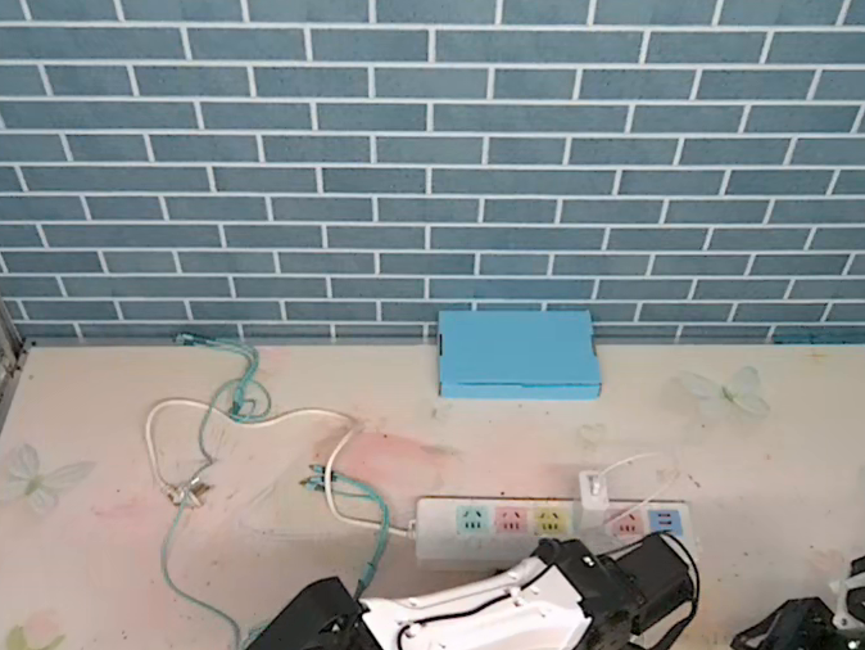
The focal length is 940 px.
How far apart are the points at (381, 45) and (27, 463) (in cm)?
62.6
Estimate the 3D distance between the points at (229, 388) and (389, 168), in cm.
34.1
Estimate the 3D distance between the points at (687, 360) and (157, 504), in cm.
70.1
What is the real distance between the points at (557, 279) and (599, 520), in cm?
34.5
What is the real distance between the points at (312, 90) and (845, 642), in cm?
74.1
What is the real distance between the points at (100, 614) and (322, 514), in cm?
25.8
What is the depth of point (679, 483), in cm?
110.3
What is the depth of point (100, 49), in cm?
96.3
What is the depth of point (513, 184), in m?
1.090
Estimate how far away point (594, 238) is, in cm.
115.5
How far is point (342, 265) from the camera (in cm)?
117.9
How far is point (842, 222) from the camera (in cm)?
113.5
